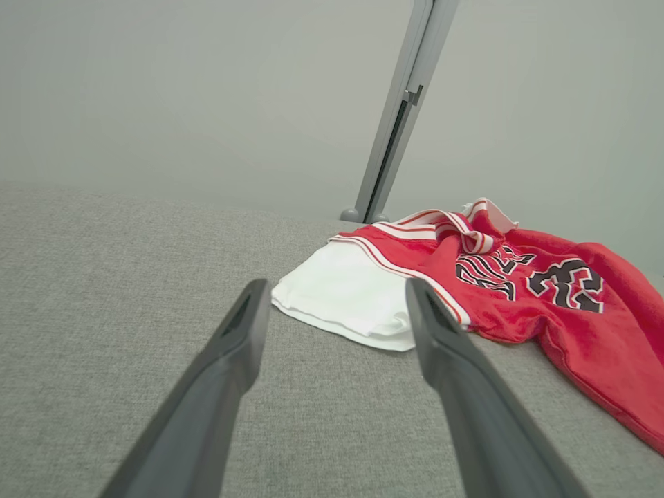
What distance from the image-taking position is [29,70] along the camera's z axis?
0.528 meters

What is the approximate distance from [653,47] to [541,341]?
0.759m

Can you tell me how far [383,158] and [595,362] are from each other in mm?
530

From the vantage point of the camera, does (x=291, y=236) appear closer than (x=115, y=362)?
No

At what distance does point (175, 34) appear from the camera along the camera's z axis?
1.747 feet

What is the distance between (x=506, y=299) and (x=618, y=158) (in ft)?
2.386

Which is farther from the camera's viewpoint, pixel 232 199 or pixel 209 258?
pixel 232 199

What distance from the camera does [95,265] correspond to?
239mm

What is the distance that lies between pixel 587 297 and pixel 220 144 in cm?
59.8

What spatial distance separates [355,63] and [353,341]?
1.723 ft

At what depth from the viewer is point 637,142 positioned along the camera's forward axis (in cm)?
73.1

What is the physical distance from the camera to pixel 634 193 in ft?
2.644

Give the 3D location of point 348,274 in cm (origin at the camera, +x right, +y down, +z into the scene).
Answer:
(1.4, 2.2, 28.1)

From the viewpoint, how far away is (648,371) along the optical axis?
0.242m

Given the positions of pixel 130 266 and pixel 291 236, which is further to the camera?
pixel 291 236

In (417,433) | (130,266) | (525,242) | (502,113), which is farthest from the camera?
(502,113)

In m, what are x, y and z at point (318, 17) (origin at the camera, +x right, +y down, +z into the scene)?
(-0.021, -0.366, 0.545)

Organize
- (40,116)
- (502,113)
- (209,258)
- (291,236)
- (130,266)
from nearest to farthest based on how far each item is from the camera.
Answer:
(130,266)
(209,258)
(291,236)
(40,116)
(502,113)

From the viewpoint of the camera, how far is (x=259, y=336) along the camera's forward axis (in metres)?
0.089

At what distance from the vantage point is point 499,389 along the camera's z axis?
0.065m

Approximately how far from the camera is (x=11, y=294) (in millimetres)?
203

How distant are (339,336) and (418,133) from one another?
21.53 inches

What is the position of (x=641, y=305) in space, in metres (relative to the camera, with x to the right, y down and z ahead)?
(0.291, 0.053, 0.296)
